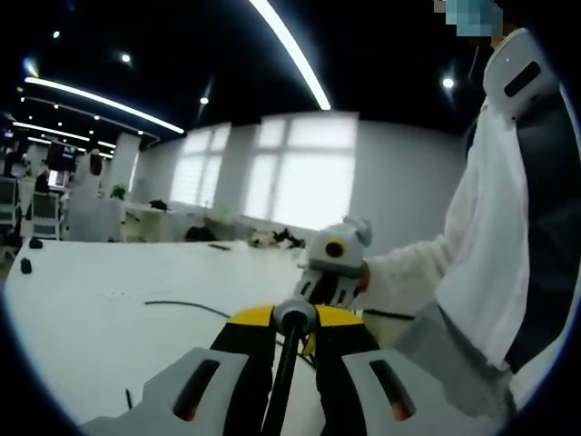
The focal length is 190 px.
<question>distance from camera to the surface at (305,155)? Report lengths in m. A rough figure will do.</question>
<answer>About 2.6 meters</answer>
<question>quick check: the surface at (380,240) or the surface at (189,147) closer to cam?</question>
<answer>The surface at (380,240)</answer>
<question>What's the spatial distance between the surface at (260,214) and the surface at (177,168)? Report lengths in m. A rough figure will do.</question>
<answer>About 2.5 meters</answer>
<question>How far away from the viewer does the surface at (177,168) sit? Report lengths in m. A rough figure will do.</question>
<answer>About 3.7 meters</answer>
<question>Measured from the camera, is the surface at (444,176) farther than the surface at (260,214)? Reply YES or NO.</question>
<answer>NO</answer>
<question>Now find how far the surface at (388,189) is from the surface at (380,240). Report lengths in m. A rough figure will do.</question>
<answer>About 0.6 meters</answer>
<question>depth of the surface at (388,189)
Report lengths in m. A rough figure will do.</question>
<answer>About 2.2 meters</answer>
